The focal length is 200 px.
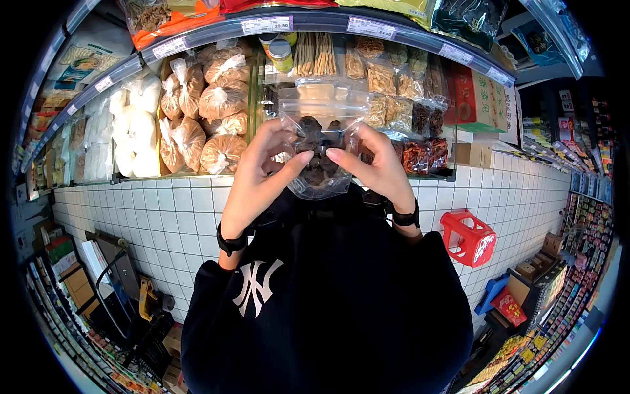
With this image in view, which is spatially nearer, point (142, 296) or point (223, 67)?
point (223, 67)

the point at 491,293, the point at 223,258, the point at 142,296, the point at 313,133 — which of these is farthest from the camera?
the point at 491,293

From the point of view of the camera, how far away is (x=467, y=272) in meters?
1.798

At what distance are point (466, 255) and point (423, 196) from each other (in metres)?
0.637

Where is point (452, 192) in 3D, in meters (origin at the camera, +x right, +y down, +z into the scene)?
(1.209, -0.014, 1.548)

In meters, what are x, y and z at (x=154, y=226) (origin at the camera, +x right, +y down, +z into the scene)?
(-1.565, 0.311, 1.421)

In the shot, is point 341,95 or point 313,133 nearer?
point 313,133

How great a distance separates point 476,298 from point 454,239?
147.6cm

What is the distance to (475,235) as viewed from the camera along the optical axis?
119.5 centimetres

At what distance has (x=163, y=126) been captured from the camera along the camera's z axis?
500 millimetres

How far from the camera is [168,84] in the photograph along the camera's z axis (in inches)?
17.19

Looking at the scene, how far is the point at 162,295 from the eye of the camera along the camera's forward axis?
4.917 ft

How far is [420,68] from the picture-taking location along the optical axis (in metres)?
0.548

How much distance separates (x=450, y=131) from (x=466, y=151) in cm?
26.4

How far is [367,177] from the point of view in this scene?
0.225 meters

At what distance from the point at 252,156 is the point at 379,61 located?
0.612 metres

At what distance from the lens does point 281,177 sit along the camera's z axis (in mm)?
215

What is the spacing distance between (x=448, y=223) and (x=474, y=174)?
0.591 m

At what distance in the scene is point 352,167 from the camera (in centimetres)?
22.1

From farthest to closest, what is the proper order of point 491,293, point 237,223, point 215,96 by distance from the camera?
1. point 491,293
2. point 215,96
3. point 237,223

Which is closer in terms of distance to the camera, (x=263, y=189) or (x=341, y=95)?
(x=263, y=189)

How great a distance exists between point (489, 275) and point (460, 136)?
2507mm

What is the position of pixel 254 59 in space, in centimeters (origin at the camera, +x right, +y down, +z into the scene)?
(-20.2, -41.3, 49.8)
